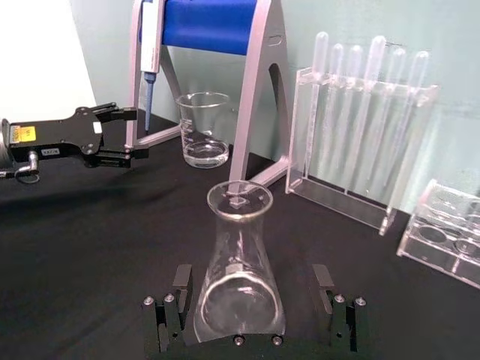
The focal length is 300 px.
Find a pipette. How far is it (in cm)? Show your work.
Location: (152, 14)
Edges: (141, 65), (159, 66)
Apparent span = √((159 − 141)² + (66 − 65)²) = 18 px
Physical span ≈ 2.9 cm
Depth = focal length × physical span / apparent span = 300 × 2.9 / 18 = 48.3 cm
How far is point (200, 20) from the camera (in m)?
0.43
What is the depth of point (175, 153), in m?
0.59
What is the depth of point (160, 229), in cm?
39.6
